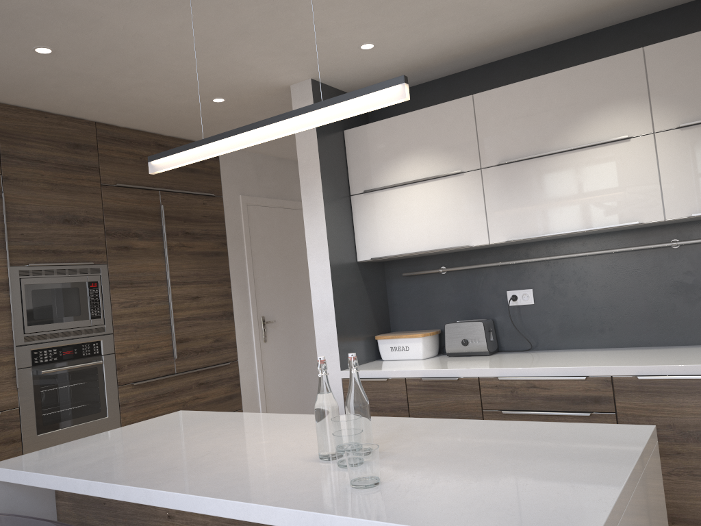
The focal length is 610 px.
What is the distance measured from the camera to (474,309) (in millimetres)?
3553

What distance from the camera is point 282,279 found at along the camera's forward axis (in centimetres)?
513

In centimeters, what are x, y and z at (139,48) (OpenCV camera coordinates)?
(-98, -99, 282)

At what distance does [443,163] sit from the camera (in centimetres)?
330

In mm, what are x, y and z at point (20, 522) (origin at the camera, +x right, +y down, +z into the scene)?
(-1011, 797, 1862)

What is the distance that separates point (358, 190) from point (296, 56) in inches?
34.0

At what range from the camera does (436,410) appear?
304 centimetres

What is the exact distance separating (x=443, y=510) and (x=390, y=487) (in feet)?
0.61

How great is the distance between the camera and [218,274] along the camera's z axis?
452 cm

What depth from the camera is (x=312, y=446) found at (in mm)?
1747

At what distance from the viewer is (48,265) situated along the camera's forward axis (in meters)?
3.43

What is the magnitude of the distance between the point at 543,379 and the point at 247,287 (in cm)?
265

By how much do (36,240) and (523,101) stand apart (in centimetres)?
273

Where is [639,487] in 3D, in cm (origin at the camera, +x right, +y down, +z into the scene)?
(63, 49, 131)

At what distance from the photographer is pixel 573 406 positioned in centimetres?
268

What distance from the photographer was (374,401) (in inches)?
127

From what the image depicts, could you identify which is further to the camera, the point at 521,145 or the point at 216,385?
the point at 216,385

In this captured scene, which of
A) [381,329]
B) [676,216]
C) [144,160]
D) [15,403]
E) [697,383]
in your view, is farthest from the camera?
[144,160]

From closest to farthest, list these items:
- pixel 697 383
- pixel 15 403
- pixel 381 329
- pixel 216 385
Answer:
pixel 697 383, pixel 15 403, pixel 381 329, pixel 216 385

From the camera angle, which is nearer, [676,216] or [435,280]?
[676,216]

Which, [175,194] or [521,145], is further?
[175,194]

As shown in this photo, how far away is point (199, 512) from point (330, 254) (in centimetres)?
211

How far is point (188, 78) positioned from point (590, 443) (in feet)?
8.82
